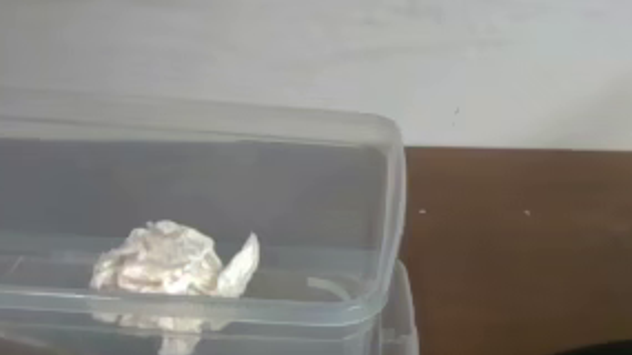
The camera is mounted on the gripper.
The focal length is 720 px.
How far from the camera would you say pixel 533,98 is? Answer in a sentence.
The camera is 61.1 centimetres from pixel 533,98.

Given pixel 488,112 and pixel 32,340, return the one closer to the camera. Answer in a sentence.
Pixel 32,340 is closer to the camera.

Figure out whether pixel 573,160 or pixel 362,274 is nearer the camera. Answer in a sentence.
That would be pixel 362,274.

Distance of pixel 371,65 from the lens? Tell me briefly.
60.1 centimetres.

I want to know how far pixel 260,74 is from the camera. Tell me briefly.
Roughly 60.6 centimetres from the viewpoint.

